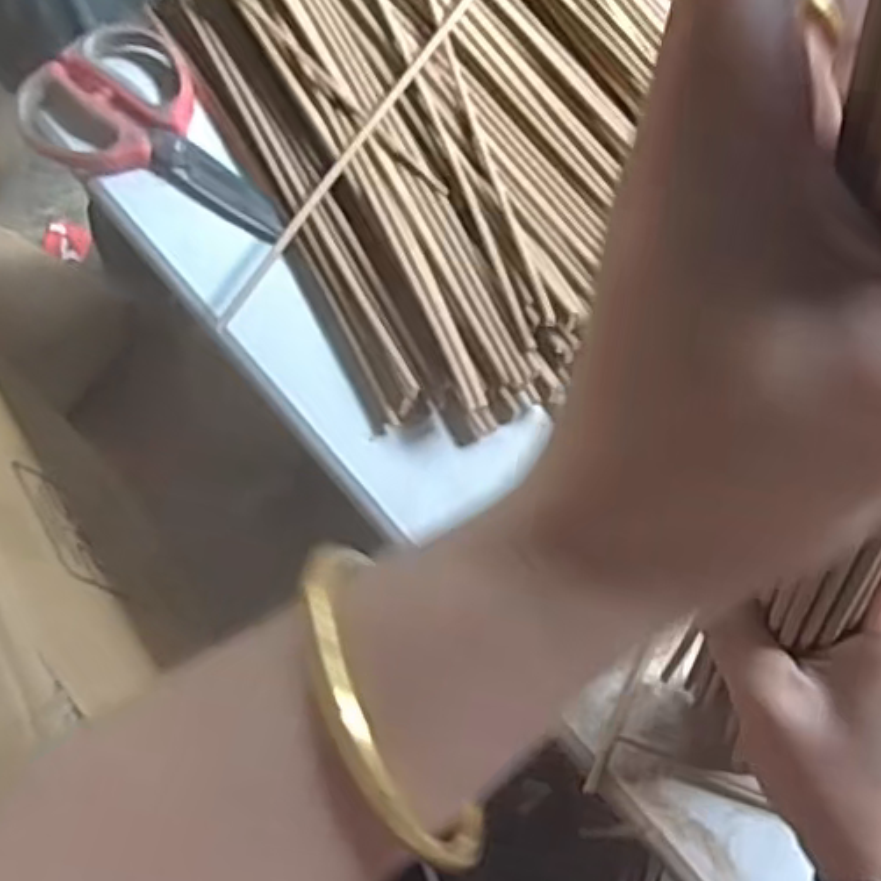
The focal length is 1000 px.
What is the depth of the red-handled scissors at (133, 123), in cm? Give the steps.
Edges: (136, 25), (270, 246)
Real span across the view ~ 14.8 cm
Span in pixels = sqrt((270 - 136)**2 + (246 - 25)**2) = 258 px
Distance = focal length * real span / span in pixels = 1000 * 14.8 / 258 = 57.4 cm
